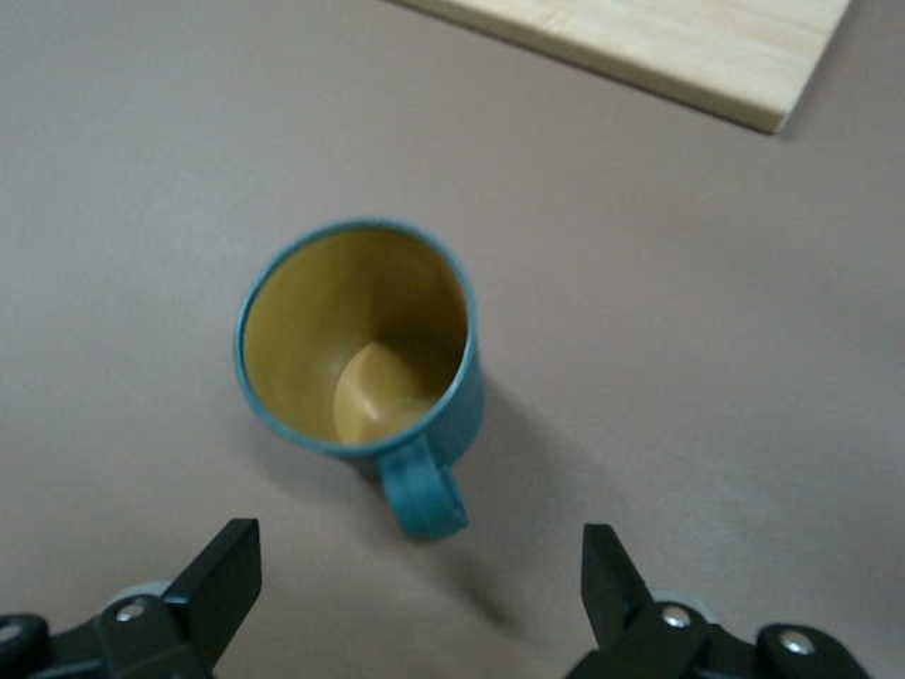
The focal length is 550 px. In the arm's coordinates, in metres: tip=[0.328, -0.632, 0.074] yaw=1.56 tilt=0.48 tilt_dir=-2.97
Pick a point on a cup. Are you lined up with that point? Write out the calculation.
Cup: pixel (357, 345)
Where the gripper would land: (451, 556)
Gap right in the image ≈ -0.041 m
Gap up in the image ≈ 0.093 m
Image right, in the arm's axes = (cos(yaw), sin(yaw)) = (cos(1.56), sin(1.56)) = (0.011, 1.000)
Image up, in the arm's axes = (-sin(yaw), cos(yaw)) = (-1.000, 0.011)
Move = gap right · image right + gap up · image up = -0.041 · (0.011, 1.000) + 0.093 · (-1.000, 0.011) = (-0.093, -0.040) m
New position = tip + move = (0.328, -0.632) + (-0.093, -0.040) = (0.235, -0.672) m
Distance to move = √((-0.093)² + (-0.040)²) = 0.101 m
Lined up (within 0.02 m)? 0.101 ≥ 0.02, so no
